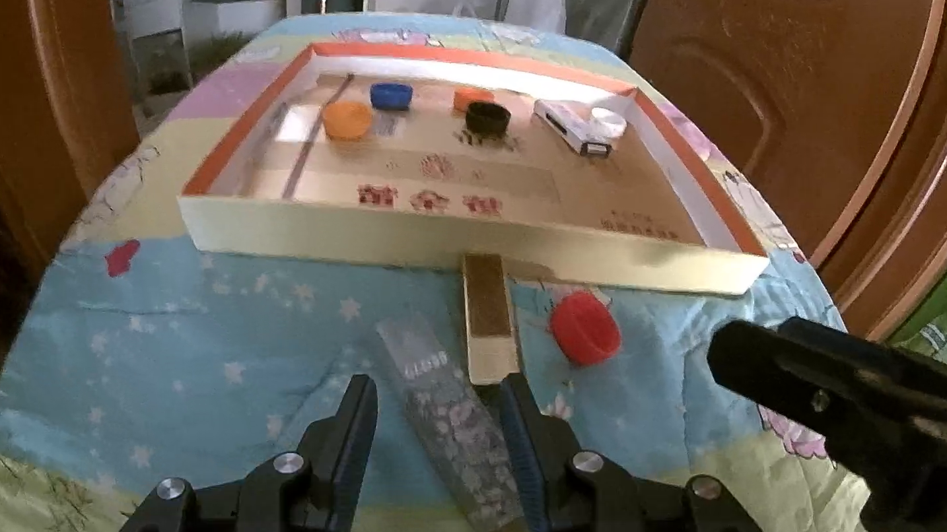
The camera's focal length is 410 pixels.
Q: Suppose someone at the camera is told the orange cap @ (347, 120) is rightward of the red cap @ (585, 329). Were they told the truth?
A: no
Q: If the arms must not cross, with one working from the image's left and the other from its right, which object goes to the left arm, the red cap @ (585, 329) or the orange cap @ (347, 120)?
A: the orange cap
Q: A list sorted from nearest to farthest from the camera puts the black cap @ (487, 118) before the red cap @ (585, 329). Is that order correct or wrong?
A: wrong
